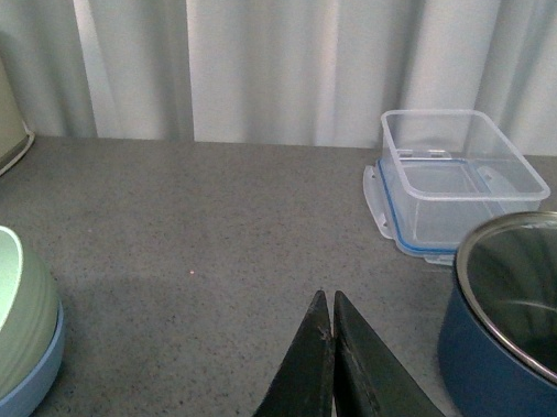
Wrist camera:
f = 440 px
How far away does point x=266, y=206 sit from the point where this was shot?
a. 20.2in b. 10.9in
a
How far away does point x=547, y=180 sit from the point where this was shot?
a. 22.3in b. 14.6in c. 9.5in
a
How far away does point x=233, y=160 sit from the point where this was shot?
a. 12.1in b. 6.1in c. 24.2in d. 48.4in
c
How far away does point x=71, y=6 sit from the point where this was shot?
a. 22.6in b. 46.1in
a
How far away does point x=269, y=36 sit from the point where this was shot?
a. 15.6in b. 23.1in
b
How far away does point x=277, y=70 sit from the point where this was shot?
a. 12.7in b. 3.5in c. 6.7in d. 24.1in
d
